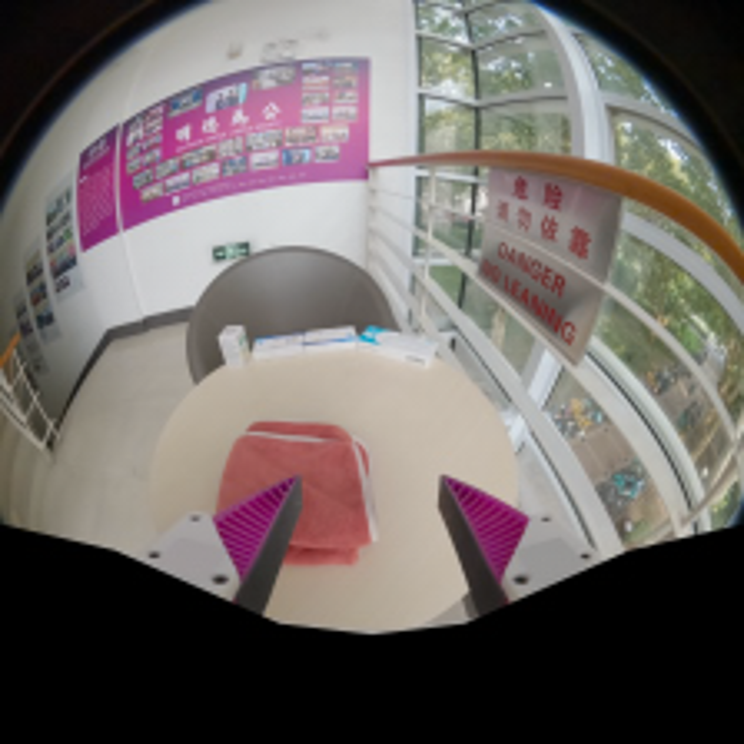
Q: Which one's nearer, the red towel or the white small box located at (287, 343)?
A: the red towel
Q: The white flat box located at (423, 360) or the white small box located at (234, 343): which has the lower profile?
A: the white flat box
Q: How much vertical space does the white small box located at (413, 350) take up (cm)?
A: 2.4 centimetres
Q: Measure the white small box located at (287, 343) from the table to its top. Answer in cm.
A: 1.8 centimetres
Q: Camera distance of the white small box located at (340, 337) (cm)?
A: 61.4 centimetres
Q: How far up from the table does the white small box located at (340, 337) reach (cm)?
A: 1.9 centimetres
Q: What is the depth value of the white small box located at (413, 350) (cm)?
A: 57.4 centimetres
